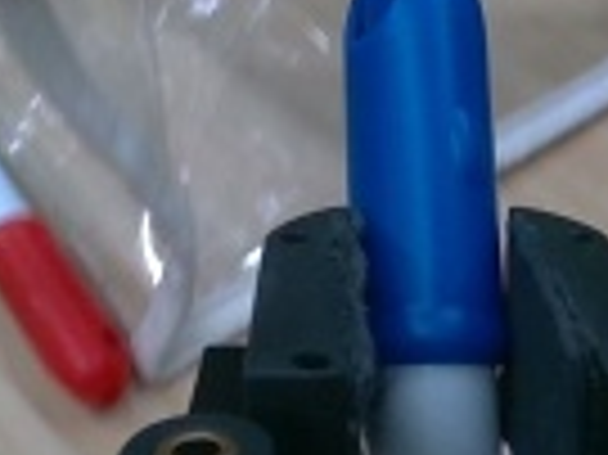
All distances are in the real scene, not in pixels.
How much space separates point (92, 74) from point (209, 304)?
2.63 inches

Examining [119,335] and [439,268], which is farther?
[119,335]

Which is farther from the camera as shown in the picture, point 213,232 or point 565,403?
point 213,232

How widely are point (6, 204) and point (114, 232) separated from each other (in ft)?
0.084

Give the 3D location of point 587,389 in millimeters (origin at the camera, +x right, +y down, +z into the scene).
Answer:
(22, 12, 73)

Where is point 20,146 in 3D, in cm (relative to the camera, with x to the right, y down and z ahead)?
(-7.1, -2.0, 25.0)

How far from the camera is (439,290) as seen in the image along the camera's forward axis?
0.315 ft

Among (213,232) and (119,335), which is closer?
(119,335)

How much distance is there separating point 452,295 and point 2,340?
5.57 inches

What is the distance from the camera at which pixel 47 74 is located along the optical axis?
0.161 m

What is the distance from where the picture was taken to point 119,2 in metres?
0.168

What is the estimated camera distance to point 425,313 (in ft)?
0.312

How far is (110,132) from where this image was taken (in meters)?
0.170

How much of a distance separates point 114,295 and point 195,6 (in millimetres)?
108

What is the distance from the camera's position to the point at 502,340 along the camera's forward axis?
96mm

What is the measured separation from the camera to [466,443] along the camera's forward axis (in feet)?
0.300

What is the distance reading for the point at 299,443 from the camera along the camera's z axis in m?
0.073

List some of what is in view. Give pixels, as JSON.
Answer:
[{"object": "blue marker", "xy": [421, 159]}]
